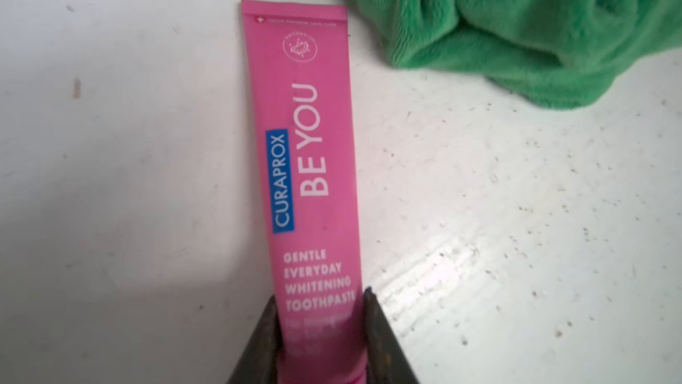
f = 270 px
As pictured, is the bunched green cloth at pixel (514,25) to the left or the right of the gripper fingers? right
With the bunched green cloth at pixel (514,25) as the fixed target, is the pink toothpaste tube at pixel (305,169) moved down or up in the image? up
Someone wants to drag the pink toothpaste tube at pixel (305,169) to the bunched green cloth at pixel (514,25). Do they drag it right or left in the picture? right
